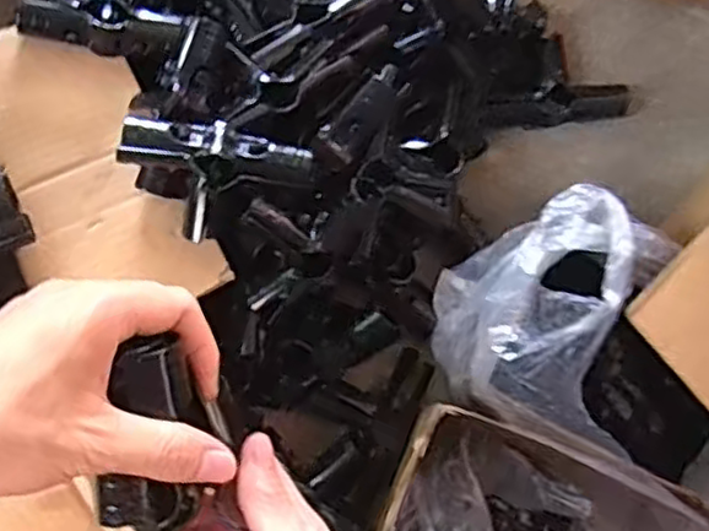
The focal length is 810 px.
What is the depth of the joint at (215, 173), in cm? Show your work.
Opposite edges: (116, 158), (314, 180)
Actual size ≈ 13.8 cm
Apparent size = √((314 - 116)² + (180 - 158)²) = 199 px
Distance from the camera = focal length · actual size / apparent size = 810 · 13.8 / 199 = 56.2 cm
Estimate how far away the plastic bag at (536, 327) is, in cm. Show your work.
Opposite edges: (588, 183), (530, 428)
Actual size ≈ 19.7 cm
Apparent size = √((588 - 530)² + (428 - 183)²) = 252 px
Distance from the camera = focal length · actual size / apparent size = 810 · 19.7 / 252 = 63.3 cm
